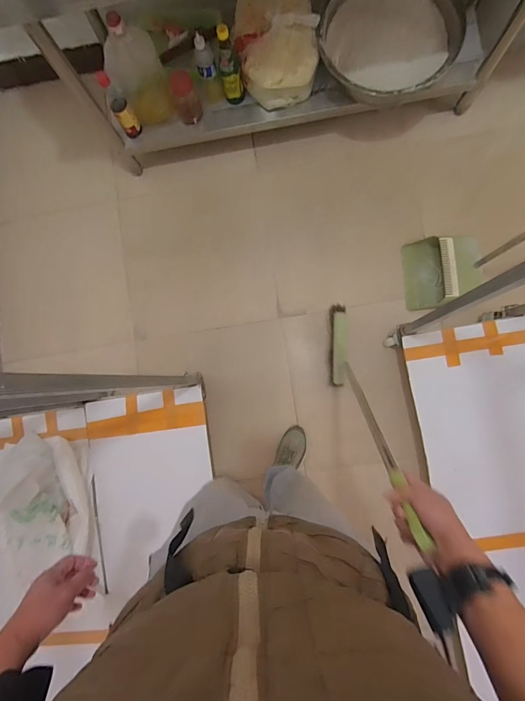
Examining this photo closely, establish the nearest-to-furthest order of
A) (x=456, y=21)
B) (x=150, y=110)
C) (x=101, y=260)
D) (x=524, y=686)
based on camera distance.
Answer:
(x=524, y=686) < (x=456, y=21) < (x=150, y=110) < (x=101, y=260)

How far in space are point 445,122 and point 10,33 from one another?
181.5 centimetres

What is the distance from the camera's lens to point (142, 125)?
1398mm

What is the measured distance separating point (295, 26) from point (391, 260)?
841mm

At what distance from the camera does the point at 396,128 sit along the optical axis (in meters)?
1.505

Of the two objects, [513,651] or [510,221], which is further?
[510,221]

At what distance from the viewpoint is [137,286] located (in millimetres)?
1550

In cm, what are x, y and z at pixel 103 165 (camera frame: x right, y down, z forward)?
(-68.8, -79.7, 157.9)

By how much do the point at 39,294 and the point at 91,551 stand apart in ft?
3.474

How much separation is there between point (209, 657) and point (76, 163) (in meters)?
1.854

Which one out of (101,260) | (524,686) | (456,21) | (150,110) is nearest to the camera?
(524,686)

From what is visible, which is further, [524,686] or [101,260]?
[101,260]

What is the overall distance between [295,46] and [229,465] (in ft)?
5.038

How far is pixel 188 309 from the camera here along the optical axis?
1.544 meters

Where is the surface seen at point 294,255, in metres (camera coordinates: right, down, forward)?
(0.132, -0.386, 1.489)

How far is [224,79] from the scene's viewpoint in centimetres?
126.4

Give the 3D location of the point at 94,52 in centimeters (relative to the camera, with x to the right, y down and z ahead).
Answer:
(-68.6, -121.6, 149.3)

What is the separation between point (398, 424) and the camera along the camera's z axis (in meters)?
1.418

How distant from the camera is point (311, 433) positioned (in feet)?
4.780

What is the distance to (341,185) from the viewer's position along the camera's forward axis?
1.495 metres

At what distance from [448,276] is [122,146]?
1.339 m

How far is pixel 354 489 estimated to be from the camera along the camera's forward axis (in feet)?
4.650

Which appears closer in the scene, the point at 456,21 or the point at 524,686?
the point at 524,686
